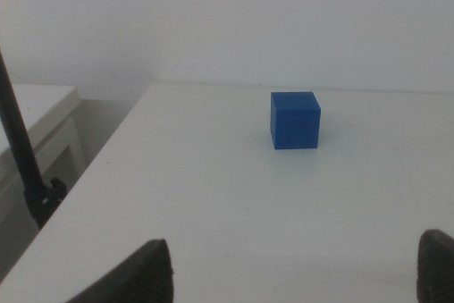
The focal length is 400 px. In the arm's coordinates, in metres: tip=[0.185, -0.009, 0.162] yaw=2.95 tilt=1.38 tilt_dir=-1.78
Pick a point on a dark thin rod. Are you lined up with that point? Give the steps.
Dark thin rod: pixel (21, 142)
Where the gripper would land, going straight down: below the picture
Offset right in the picture ~ -0.278 m
Offset up in the picture ~ 0.294 m
Picture right, in the arm's axes = (cos(yaw), sin(yaw)) = (cos(2.95), sin(2.95)) = (-0.982, 0.190)
Picture up, in the arm's axes = (-sin(yaw), cos(yaw)) = (-0.190, -0.982)
Move = offset right * picture right + offset up * picture up = -0.278 * (-0.982, 0.190) + 0.294 * (-0.190, -0.982) = (0.217, -0.342) m
New position = tip + move = (0.185, -0.009) + (0.217, -0.342) = (0.402, -0.351) m
Distance to move = sqrt(0.217**2 + (-0.342)**2) = 0.405 m
Lined up (within 0.02 m)? 0.405 >= 0.02, so no
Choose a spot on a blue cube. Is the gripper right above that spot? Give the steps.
Blue cube: pixel (295, 122)
Where the gripper would land, going straight down: below the picture
Offset right in the picture ~ 0.014 m
Offset up in the picture ~ 0.322 m
Picture right, in the arm's axes = (cos(yaw), sin(yaw)) = (cos(2.95), sin(2.95)) = (-0.982, 0.190)
Picture up, in the arm's axes = (-sin(yaw), cos(yaw)) = (-0.190, -0.982)
Move = offset right * picture right + offset up * picture up = 0.014 * (-0.982, 0.190) + 0.322 * (-0.190, -0.982) = (-0.075, -0.314) m
New position = tip + move = (0.185, -0.009) + (-0.075, -0.314) = (0.110, -0.323) m
Distance to move = sqrt((-0.075)**2 + (-0.314)**2) = 0.323 m
Lined up (within 0.02 m)? 0.323 >= 0.02, so no
